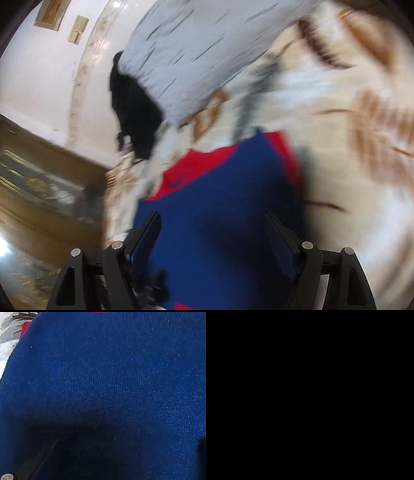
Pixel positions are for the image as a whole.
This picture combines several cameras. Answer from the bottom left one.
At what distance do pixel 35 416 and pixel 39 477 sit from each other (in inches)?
1.93

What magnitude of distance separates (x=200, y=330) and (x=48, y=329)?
5.75 inches

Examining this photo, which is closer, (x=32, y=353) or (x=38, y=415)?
(x=38, y=415)

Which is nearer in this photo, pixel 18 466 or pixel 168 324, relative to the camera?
pixel 18 466

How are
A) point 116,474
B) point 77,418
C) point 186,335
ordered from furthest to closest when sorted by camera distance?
point 186,335 → point 77,418 → point 116,474

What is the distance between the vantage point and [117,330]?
16.5 cm

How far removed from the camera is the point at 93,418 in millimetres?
117

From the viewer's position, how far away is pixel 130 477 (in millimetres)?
96

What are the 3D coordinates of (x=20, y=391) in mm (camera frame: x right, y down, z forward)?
(-61, -3, 131)

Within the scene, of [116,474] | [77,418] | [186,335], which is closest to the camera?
[116,474]

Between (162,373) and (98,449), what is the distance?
6.7cm

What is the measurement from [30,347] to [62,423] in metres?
0.078

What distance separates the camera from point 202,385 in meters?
0.114

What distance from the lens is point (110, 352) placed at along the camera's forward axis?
0.146 m

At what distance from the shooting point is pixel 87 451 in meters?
0.108

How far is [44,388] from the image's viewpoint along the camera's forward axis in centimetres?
13.3

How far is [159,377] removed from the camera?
0.407 feet

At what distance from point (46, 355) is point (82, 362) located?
1.32 inches

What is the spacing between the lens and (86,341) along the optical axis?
15.8cm

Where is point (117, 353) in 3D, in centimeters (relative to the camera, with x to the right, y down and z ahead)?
(1.1, -3.3, 14.3)

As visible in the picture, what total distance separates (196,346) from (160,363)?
0.038 metres

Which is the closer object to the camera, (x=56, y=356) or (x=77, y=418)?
(x=77, y=418)

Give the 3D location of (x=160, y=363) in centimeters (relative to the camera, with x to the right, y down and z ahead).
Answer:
(4.2, -2.4, 13.1)
